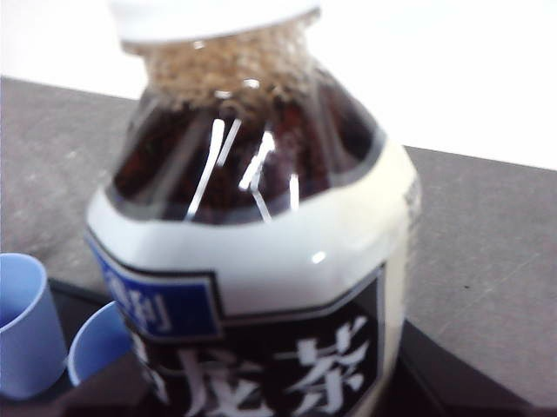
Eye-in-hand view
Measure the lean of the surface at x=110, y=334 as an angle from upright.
17 deg
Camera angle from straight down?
49 deg
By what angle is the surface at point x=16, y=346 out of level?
90 deg
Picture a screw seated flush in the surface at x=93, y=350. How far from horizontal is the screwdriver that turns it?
16 deg
